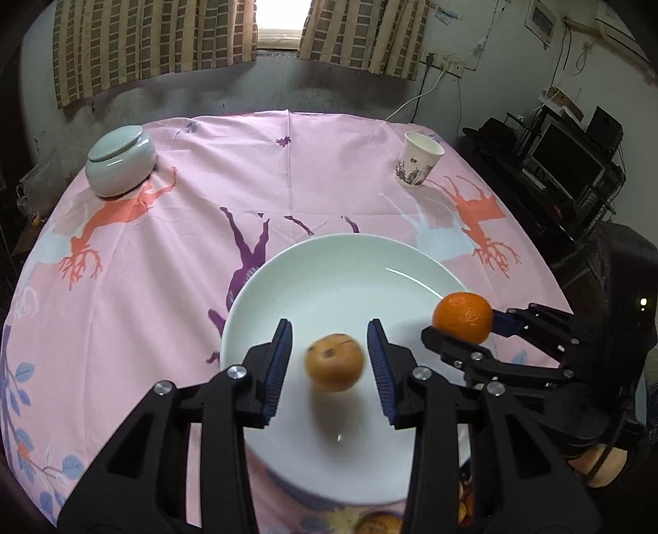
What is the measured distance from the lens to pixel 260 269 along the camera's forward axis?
0.725 feet

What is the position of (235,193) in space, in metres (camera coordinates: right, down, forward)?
(-0.131, -0.095, 0.330)

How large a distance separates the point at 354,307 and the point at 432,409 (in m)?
0.188

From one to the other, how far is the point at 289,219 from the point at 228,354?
0.190 meters

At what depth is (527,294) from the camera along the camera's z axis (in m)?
0.292

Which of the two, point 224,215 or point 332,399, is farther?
point 224,215

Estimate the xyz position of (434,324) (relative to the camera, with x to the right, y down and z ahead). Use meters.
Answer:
(0.076, 0.046, 0.168)

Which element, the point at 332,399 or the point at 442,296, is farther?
the point at 442,296

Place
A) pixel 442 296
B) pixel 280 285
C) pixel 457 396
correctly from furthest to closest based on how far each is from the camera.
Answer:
1. pixel 442 296
2. pixel 280 285
3. pixel 457 396

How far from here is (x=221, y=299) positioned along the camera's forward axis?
0.231 metres

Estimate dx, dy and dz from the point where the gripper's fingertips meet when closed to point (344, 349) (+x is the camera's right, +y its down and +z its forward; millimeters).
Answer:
(12, 29, 43)

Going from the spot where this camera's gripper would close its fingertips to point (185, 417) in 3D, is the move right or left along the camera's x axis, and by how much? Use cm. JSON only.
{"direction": "left", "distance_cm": 4.6}

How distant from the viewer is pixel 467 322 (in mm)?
151

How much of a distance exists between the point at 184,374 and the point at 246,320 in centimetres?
7.9

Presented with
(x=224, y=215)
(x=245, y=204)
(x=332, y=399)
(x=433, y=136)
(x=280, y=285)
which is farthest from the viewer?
(x=433, y=136)

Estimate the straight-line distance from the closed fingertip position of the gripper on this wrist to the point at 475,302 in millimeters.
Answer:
109

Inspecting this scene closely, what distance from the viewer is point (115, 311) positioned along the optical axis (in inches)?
7.65

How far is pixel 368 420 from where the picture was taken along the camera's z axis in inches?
7.15

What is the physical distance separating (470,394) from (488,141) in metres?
1.289

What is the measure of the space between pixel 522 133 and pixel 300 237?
4.677ft

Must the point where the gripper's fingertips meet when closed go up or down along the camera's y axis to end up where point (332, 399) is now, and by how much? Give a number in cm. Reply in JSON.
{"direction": "down", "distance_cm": 8.2}

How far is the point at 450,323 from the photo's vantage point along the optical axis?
6.16 inches

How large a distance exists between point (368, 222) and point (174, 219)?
0.860 feet

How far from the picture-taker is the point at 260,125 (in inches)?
18.06

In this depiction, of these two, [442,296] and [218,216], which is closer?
[442,296]

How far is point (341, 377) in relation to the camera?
0.164 m

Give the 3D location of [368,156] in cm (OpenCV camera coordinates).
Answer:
(7.6, -19.8, 44.7)
